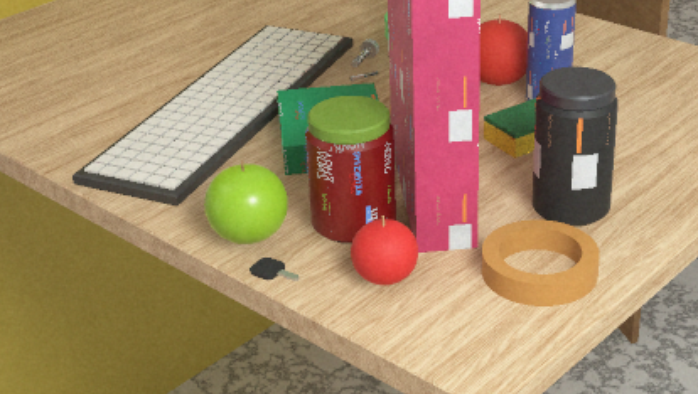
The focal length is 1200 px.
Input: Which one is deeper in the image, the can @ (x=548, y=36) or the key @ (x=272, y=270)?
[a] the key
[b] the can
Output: b
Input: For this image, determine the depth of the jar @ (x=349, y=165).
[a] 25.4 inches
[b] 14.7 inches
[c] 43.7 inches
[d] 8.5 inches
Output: c
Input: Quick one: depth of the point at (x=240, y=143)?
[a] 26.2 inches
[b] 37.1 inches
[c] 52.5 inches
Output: c
